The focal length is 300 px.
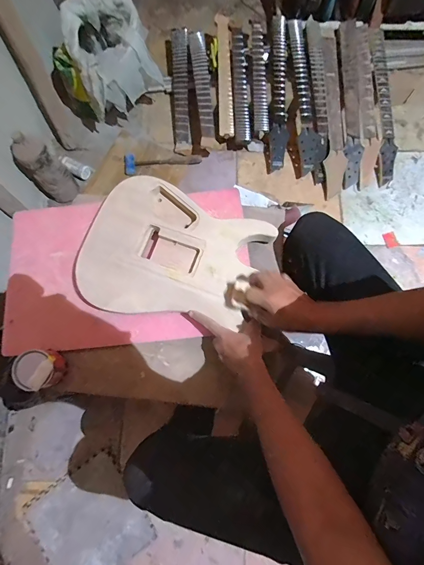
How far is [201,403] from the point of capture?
1.972 ft

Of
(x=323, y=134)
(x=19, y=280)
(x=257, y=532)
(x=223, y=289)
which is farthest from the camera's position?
(x=323, y=134)

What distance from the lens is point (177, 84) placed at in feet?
3.898

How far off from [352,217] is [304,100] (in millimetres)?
490

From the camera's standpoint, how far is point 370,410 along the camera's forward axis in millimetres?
433

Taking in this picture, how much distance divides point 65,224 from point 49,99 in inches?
26.28

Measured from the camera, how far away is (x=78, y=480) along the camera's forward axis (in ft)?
3.033

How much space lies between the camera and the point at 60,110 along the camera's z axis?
1078 millimetres

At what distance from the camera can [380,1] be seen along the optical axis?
3.712 ft

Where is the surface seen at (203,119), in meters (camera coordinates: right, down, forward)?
(-0.033, -0.604, 1.098)

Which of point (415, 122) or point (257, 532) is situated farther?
point (415, 122)

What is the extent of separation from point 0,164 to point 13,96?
222 millimetres

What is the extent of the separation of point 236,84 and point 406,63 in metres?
0.744

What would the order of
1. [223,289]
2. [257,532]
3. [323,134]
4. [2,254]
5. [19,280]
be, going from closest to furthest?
[257,532] < [223,289] < [19,280] < [2,254] < [323,134]

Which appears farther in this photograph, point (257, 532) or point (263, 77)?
point (263, 77)

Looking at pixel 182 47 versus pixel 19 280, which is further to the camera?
pixel 182 47

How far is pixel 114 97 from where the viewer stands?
101.3cm

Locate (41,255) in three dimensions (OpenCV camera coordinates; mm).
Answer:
(-385, -60, 666)

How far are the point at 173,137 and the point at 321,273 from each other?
35.97 inches

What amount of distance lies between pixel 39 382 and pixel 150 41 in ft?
4.947

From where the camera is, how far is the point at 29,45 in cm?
91.7

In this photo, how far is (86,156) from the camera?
116.5 cm

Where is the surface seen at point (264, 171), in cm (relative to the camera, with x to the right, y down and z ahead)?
(20.7, -44.0, 117.1)
